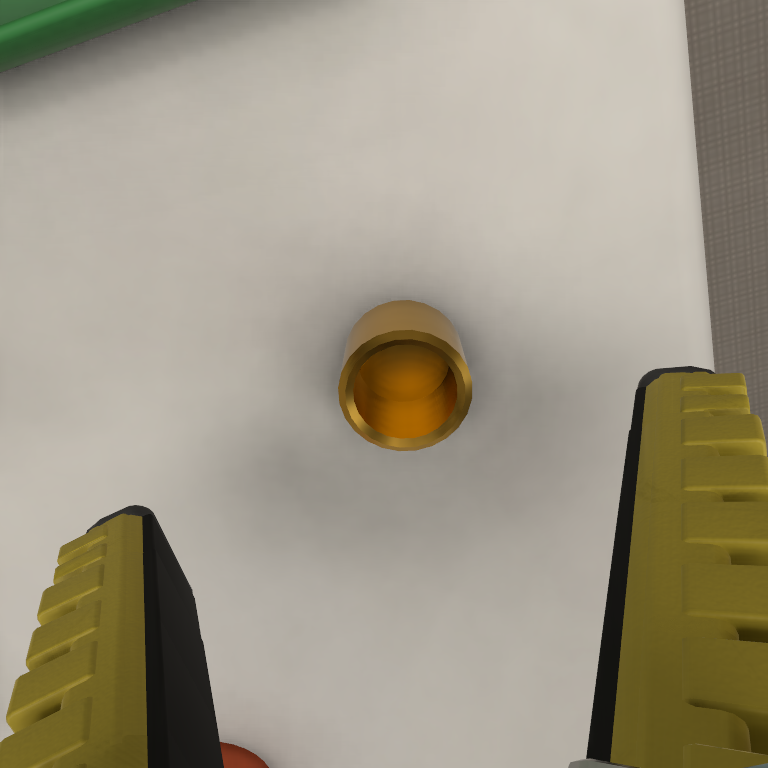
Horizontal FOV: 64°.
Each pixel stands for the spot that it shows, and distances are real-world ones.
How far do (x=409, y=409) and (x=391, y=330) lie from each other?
0.118 feet

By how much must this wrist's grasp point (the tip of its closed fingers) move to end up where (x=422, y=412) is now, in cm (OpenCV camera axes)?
(0.8, -1.7, 4.3)

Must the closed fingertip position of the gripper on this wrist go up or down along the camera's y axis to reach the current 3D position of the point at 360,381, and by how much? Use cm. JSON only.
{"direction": "up", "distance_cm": 2.6}

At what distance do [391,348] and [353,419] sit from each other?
0.094 ft

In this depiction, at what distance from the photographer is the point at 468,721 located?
25.6cm

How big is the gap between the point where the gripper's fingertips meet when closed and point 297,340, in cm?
6.8

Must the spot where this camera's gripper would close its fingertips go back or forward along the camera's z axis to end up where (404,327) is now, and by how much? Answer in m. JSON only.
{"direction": "forward", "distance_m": 0.020}

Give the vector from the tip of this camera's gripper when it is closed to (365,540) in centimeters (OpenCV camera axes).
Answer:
(-1.0, 3.0, 7.9)

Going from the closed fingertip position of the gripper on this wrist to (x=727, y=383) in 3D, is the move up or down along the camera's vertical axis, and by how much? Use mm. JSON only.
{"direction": "up", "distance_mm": 25}

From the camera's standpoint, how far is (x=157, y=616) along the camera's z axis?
100 millimetres

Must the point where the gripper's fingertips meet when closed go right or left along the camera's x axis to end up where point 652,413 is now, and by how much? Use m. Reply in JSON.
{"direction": "right", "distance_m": 0.045}

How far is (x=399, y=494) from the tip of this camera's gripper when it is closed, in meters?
0.071

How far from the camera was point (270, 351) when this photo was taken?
7.36 inches

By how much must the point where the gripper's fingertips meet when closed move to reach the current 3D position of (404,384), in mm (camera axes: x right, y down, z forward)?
(3, -25, 50)

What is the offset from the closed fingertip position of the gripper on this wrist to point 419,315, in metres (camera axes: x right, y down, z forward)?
(0.007, -0.044, 0.030)

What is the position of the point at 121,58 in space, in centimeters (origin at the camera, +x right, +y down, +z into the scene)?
(-6.6, -8.2, 15.4)

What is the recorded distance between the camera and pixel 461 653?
0.239 metres

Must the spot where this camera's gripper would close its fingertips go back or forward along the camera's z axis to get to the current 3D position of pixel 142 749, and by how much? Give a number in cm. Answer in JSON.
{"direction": "back", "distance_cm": 6.3}

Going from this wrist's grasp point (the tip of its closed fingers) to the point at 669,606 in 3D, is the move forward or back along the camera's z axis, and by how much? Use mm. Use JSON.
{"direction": "back", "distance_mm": 69}

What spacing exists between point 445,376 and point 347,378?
0.126ft
